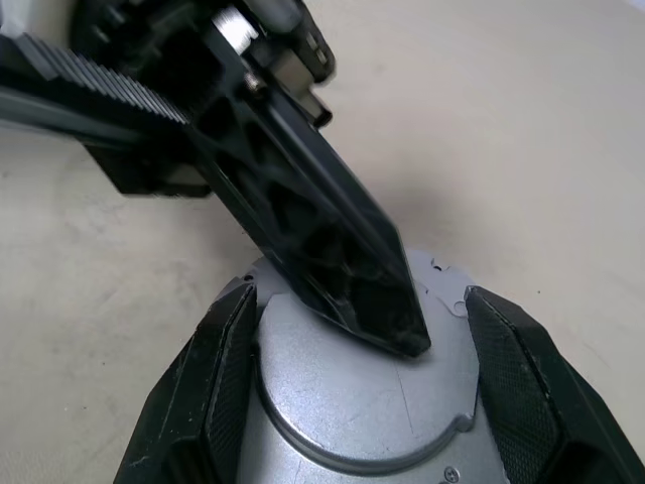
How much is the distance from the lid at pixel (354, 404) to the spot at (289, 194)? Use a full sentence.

Taking depth into account, the lid at pixel (354, 404) and the spot at (289, 194) are 48 millimeters apart.

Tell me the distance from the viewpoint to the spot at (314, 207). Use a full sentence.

From where the picture was taken, the spot at (314, 207) is about 86 millimeters away.

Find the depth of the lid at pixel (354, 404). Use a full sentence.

From the viewpoint of this photo, the lid at pixel (354, 404) is 87 millimeters away.

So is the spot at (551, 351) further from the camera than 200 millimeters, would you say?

no

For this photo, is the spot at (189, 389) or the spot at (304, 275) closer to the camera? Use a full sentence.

When the spot at (189, 389) and the spot at (304, 275) are compared by distance to the camera, the closer is the spot at (189, 389).

